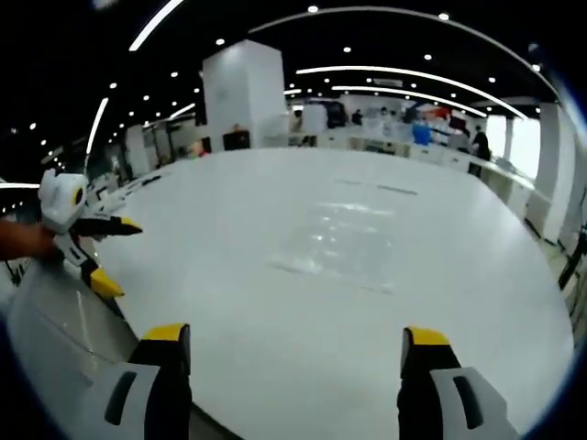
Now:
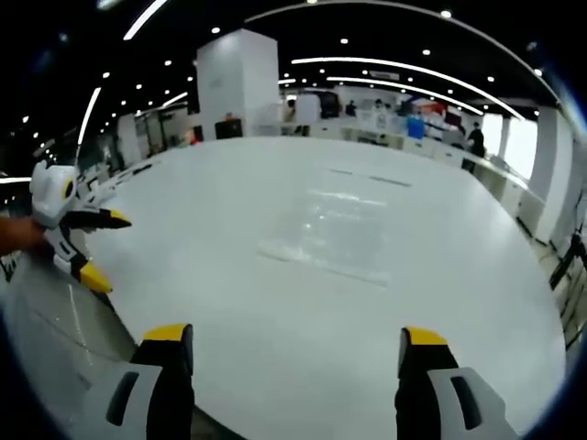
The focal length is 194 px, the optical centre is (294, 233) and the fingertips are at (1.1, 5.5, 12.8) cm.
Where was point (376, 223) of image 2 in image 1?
[384, 232]
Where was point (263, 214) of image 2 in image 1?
[272, 225]
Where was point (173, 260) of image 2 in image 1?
[183, 270]
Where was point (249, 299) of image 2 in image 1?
[256, 308]
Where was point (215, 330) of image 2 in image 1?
[219, 337]
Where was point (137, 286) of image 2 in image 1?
[145, 293]
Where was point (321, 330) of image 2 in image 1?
[327, 339]
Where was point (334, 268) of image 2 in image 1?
[342, 277]
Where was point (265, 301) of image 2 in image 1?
[272, 310]
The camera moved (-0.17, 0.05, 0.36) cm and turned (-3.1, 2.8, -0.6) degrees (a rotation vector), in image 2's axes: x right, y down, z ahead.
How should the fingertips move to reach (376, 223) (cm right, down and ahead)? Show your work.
Same point in image 1: (384, 232)
Lens distortion: small
With the camera's turn undone = (384, 232) rotated by (3.1, -2.8, 0.6) degrees = (373, 222)
Parallax in x = 373 - 376 = -3 px, too small to triangulate
Depth ~ 31.3 cm
Right of the camera ~ 14.1 cm
Down from the camera ~ -1.8 cm
From the fingertips = (right, down, depth) - fingertips = (14.1, -1.8, 31.3) - (1.1, 5.5, 12.8) = (13.0, -7.3, 18.5) cm
Is that point where the fingertips would close? no
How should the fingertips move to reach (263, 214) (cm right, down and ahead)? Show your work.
Same point in image 1: (272, 225)
Lens distortion: small
With the camera's turn undone = (272, 225) rotated by (3.1, -2.8, 0.6) degrees = (262, 214)
Parallax in x = 262 - 263 = -1 px, too small to triangulate
Depth ~ 34.3 cm
Right of the camera = (x - centre x) * depth / focal length = (263 - 294) * 34.3 / 194 = -5.5 cm
Down from the camera = (y - centre y) * depth / focal length = (214 - 233) * 34.3 / 194 = -3.4 cm
From the fingertips = (right, down, depth) - fingertips = (-5.5, -3.4, 34.3) - (1.1, 5.5, 12.8) = (-6.6, -8.9, 21.5) cm
Is that point where the fingertips would close? no
